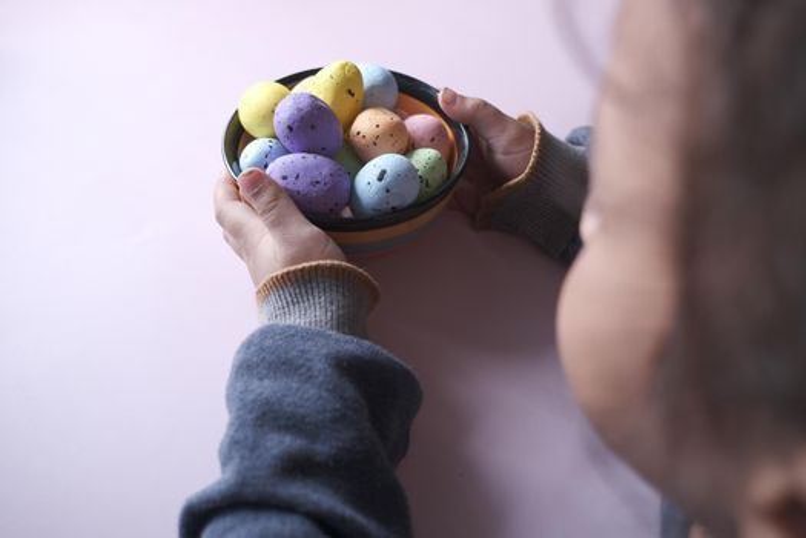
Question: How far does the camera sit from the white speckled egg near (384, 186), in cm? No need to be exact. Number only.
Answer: 63

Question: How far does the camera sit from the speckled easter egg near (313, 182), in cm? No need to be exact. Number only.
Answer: 63

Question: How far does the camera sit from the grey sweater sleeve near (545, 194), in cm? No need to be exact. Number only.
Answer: 67

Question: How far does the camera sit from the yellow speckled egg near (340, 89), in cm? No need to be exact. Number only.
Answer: 66

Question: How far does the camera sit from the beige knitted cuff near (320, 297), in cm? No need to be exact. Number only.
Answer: 60

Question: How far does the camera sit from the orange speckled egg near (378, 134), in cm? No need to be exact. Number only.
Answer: 65

